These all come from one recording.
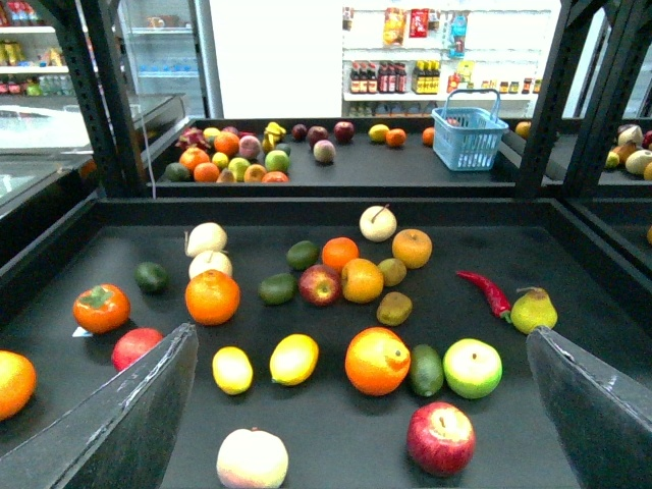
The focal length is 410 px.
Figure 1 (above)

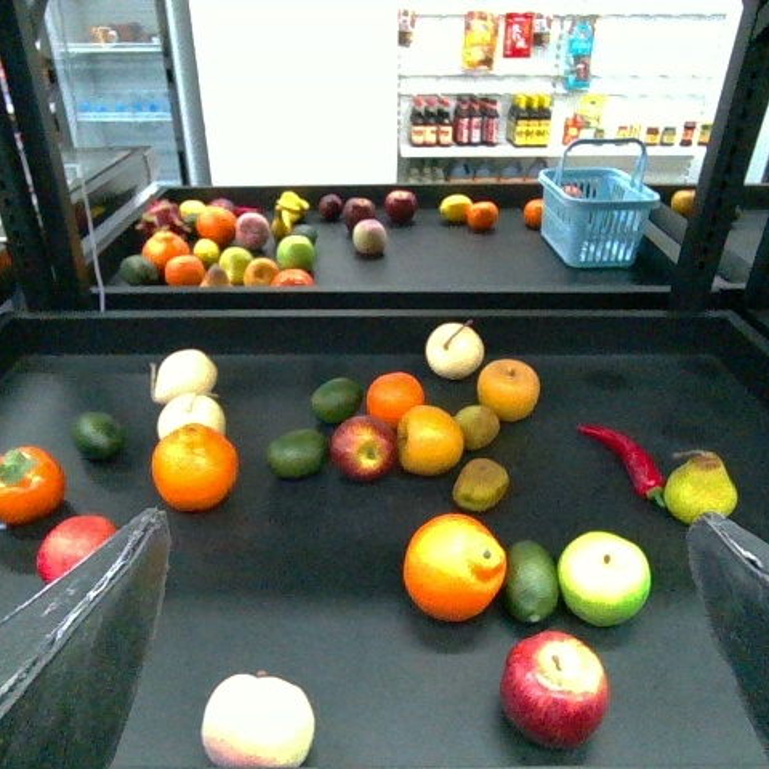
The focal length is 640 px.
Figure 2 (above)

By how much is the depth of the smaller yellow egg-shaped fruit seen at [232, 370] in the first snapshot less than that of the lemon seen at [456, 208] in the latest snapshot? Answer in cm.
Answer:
107.3 cm
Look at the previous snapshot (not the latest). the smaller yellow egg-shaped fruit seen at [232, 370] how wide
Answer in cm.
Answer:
around 6.0 cm
